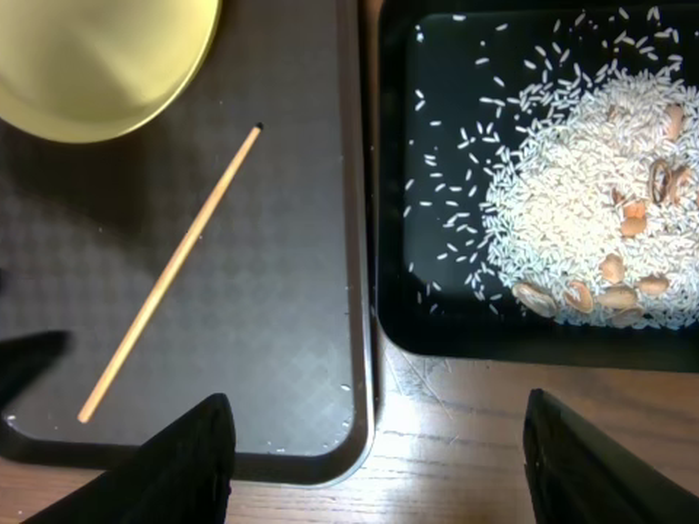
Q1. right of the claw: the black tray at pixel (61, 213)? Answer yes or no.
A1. no

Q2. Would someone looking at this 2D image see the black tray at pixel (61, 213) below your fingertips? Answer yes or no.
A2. no

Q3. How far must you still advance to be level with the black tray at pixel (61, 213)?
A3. roughly 0.22 meters

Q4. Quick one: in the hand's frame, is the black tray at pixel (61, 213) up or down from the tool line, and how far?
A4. down by 0.03 meters

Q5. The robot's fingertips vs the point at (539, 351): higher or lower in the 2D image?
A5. lower

